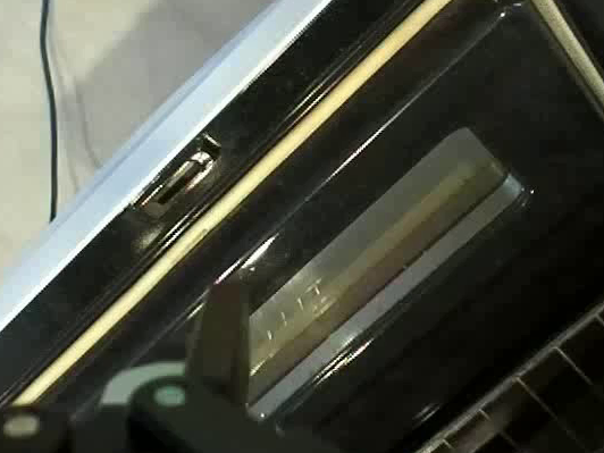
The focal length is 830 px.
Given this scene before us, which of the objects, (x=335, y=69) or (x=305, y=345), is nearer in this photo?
(x=335, y=69)

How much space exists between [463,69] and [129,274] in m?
0.295

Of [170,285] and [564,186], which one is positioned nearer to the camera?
[170,285]

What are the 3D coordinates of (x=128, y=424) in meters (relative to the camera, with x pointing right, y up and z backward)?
(-0.024, -0.027, -0.114)

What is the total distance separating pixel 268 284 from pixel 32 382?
20.9cm

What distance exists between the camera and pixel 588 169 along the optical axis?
719 millimetres

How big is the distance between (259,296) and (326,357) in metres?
0.153

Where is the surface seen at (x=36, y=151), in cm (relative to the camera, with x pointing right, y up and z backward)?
(-40.3, 11.4, -127.3)

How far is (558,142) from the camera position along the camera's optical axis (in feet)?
2.227

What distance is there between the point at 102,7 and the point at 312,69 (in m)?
0.712

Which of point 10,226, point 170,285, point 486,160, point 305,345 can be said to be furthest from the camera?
point 10,226

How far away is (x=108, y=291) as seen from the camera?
25.65 inches

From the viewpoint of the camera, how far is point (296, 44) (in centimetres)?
56.9

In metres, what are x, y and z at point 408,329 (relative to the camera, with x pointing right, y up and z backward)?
(0.100, -0.097, -0.785)

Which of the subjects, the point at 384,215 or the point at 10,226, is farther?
the point at 10,226

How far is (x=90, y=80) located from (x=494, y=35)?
0.802 metres

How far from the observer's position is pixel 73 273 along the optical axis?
2.064 ft

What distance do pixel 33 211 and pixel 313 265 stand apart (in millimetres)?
756

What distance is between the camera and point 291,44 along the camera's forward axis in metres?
0.568

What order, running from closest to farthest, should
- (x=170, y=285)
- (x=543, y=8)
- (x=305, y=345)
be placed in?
(x=543, y=8), (x=170, y=285), (x=305, y=345)

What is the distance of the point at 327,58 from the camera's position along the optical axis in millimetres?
584

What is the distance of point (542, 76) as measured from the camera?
0.615 metres

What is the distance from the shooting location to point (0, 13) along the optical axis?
1220 mm
